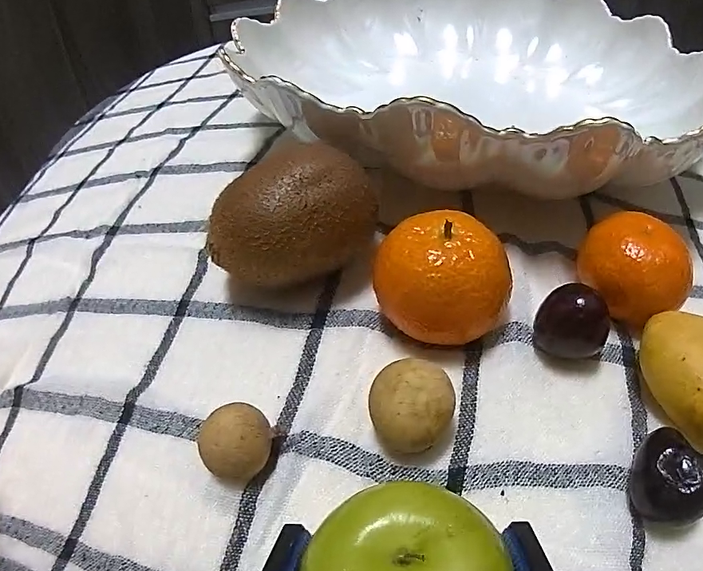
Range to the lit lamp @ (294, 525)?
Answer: No lit lamp in view
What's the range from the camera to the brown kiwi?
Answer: About 0.166 meters
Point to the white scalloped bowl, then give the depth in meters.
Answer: (318, 41), 0.317 meters
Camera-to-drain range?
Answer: Not in this picture
